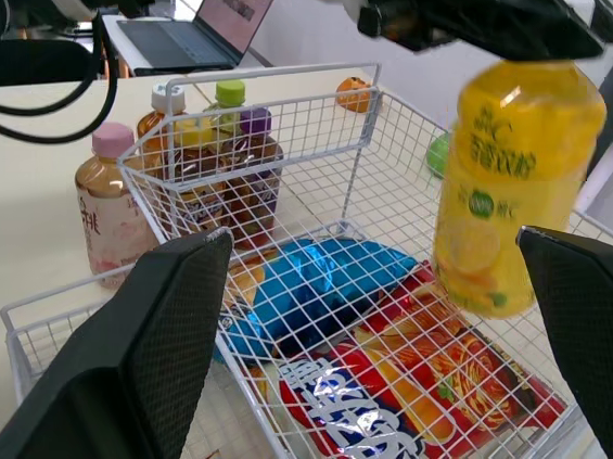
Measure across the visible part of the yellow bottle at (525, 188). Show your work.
Physical span ≈ 6.2 cm
Endpoints: (448, 160), (572, 206)
Span in the image = sqrt((572 - 448)^2 + (206 - 160)^2) = 132 px
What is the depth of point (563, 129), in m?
0.17
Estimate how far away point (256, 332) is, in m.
0.30
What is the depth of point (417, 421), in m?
0.28
